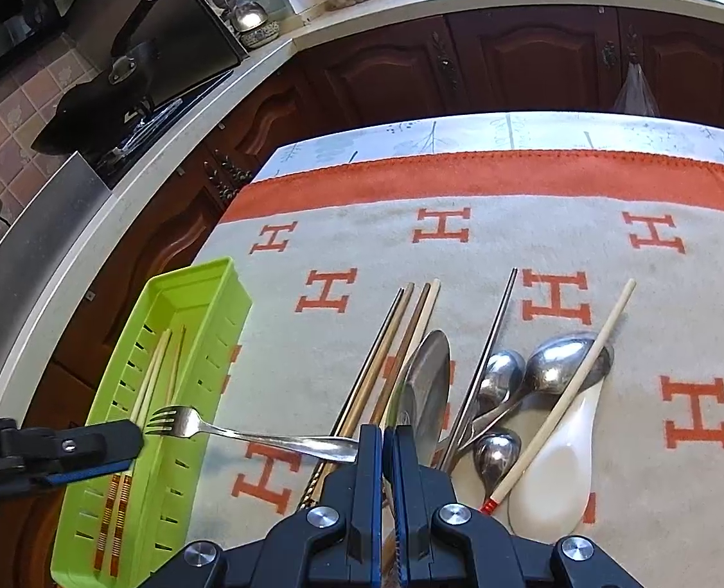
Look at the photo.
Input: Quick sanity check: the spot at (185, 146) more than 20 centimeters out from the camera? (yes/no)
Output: Yes
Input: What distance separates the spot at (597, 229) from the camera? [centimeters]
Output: ~26.5 centimeters
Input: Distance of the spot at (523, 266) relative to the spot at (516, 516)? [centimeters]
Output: ~17.2 centimeters
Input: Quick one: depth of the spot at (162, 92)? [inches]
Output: ~31.8 inches
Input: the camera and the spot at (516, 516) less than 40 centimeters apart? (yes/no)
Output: Yes
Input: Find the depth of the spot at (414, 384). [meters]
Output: ~0.131 meters
